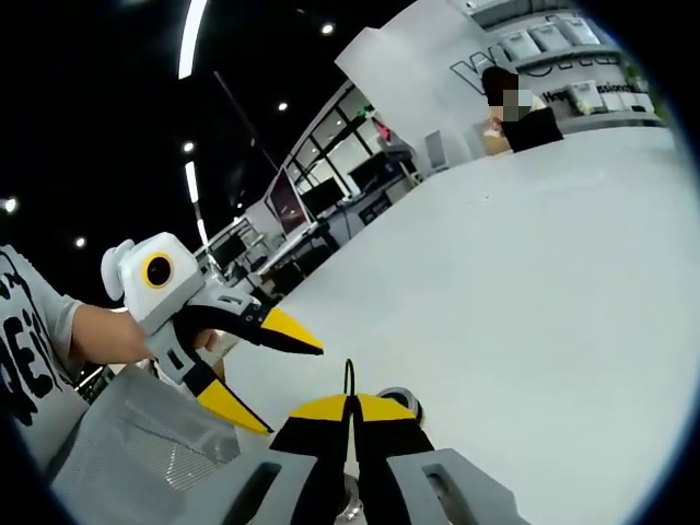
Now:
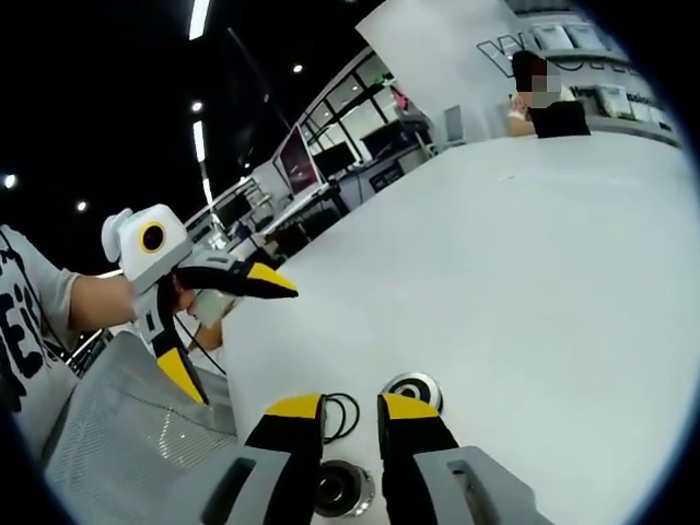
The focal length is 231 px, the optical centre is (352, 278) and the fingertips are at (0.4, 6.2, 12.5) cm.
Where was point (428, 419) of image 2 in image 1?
[403, 421]
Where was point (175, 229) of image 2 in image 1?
[183, 259]
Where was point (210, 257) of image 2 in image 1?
[223, 296]
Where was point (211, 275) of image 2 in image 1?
[224, 317]
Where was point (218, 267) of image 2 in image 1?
[230, 310]
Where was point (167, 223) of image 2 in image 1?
[174, 254]
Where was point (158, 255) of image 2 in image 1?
[166, 290]
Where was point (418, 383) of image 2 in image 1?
[398, 396]
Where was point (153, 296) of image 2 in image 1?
[171, 334]
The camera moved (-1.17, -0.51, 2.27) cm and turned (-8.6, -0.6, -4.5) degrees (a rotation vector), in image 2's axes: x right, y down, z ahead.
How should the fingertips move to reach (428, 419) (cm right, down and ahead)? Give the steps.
In image 1: (403, 421)
Lens distortion: too large to triangulate
Estimated depth ≈ 7.3 cm
Right of the camera ≈ 2.9 cm
Down from the camera ≈ 5.4 cm
From the fingertips = (right, down, depth) - fingertips = (2.9, 5.4, 7.3) - (0.4, 6.2, 12.5) = (2.5, -0.8, -5.2) cm
Between the fingers? no
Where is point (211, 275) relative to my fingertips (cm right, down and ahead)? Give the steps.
In image 1: (224, 317)
Lens distortion: too large to triangulate
Estimated depth ≈ 19.4 cm
Right of the camera ≈ -13.6 cm
Down from the camera ≈ -0.4 cm
From the fingertips = (right, down, depth) - fingertips = (-13.6, -0.4, 19.4) - (0.4, 6.2, 12.5) = (-14.0, -6.6, 6.9) cm
Between the fingers? no
